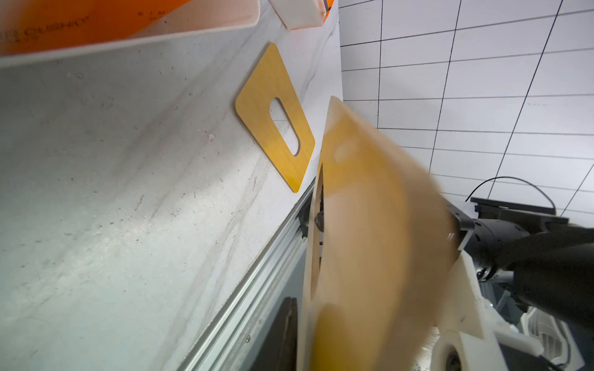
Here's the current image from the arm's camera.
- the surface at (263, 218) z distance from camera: 33.4 cm.
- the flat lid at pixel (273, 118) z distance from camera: 31.6 cm.
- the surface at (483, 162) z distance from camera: 59.9 cm.
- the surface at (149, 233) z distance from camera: 18.3 cm.
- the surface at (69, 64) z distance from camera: 13.0 cm.
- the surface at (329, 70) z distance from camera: 49.8 cm.
